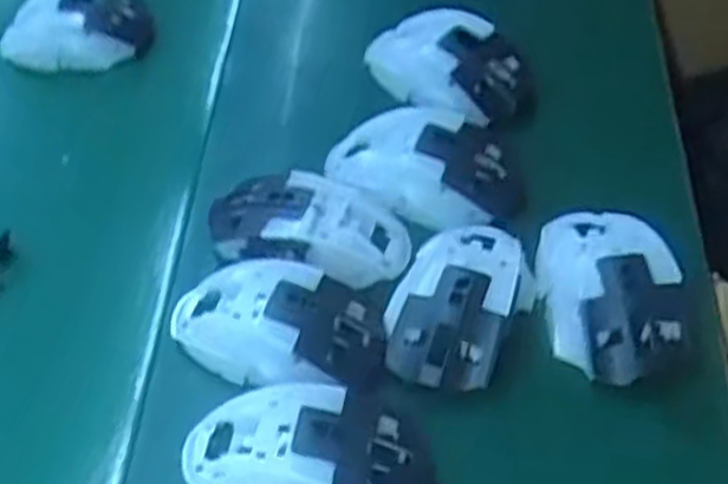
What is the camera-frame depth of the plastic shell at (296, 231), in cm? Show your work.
Opposite edges: (211, 205), (411, 248)
Physical size across the line of sight ≈ 11.9 cm
Apparent size = √((411 − 211)² + (248 − 205)²) = 205 px
Focal length ≈ 890 px
Distance = focal length × physical size ÷ apparent size = 890 × 11.9 ÷ 205 = 51.7 cm
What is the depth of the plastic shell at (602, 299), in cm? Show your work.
Opposite edges: (614, 211), (614, 386)
Physical size across the line of sight ≈ 9.3 cm
Apparent size = 386 − 211 = 175 px
Distance = focal length × physical size ÷ apparent size = 890 × 9.3 ÷ 175 = 47.3 cm
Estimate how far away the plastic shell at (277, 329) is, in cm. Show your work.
Opposite edges: (169, 328), (382, 325)
Physical size across the line of sight ≈ 11.2 cm
Apparent size = √((382 − 169)² + (328 − 325)²) = 213 px
Distance = focal length × physical size ÷ apparent size = 890 × 11.2 ÷ 213 = 46.8 cm
